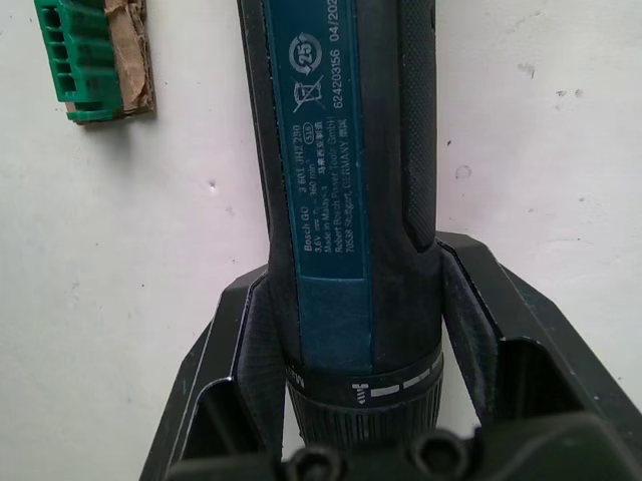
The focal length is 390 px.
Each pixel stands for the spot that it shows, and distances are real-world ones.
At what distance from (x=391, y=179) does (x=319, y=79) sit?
0.021m

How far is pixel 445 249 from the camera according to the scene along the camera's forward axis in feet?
0.274

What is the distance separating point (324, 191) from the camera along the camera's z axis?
69 mm

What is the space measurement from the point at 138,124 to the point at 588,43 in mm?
113

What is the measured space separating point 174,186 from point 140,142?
1.5 centimetres

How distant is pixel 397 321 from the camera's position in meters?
0.076

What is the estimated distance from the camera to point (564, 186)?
3.67 inches

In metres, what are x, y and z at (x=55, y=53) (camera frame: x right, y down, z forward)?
(-0.064, -0.044, 0.094)

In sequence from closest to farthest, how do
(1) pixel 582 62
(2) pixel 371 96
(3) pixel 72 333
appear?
1. (2) pixel 371 96
2. (1) pixel 582 62
3. (3) pixel 72 333

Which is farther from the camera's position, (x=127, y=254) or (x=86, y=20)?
(x=127, y=254)

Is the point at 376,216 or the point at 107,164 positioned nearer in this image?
the point at 376,216

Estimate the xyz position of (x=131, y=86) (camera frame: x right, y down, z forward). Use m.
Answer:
(-0.050, -0.040, 0.104)

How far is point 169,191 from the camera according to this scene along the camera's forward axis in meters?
0.115

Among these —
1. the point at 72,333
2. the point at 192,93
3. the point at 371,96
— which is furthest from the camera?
the point at 72,333

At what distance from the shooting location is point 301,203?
71mm

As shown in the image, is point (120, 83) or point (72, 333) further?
point (72, 333)

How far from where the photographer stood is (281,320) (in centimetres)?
8.4

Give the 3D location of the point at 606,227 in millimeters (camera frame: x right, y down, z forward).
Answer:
(70, -2, 94)

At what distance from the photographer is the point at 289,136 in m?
0.068

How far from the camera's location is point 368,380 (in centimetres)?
7.9

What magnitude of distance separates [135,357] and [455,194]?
123mm

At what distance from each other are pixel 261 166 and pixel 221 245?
0.045m

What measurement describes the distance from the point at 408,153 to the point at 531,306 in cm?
3.3
